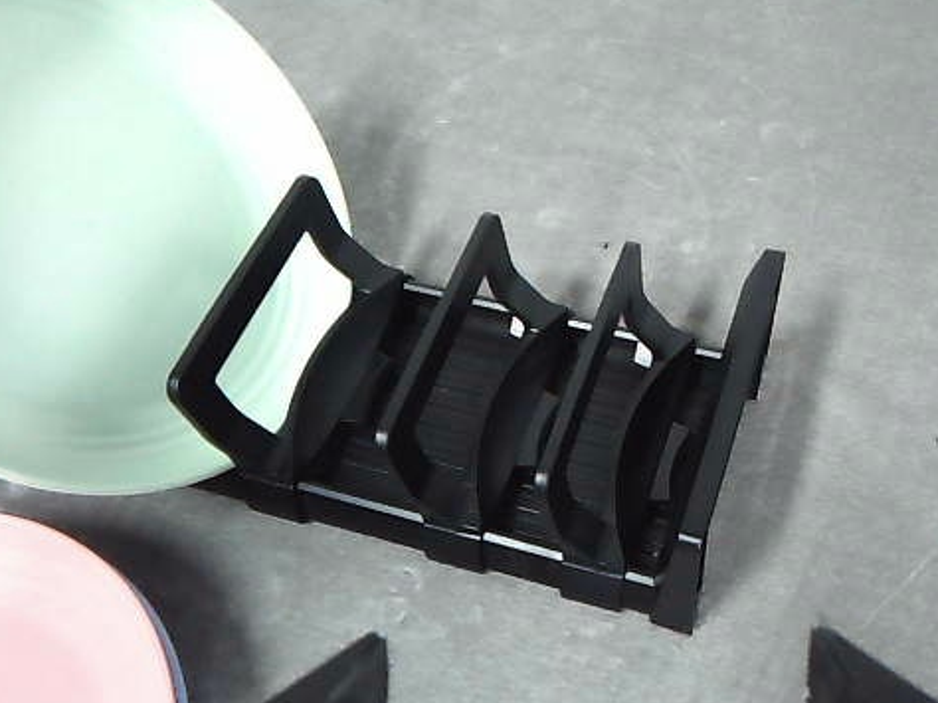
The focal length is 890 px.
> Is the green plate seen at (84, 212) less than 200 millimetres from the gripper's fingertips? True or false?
false
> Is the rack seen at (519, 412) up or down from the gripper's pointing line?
down
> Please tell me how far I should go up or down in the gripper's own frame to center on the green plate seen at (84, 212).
up: 32 millimetres
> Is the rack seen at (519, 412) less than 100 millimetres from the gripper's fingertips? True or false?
false
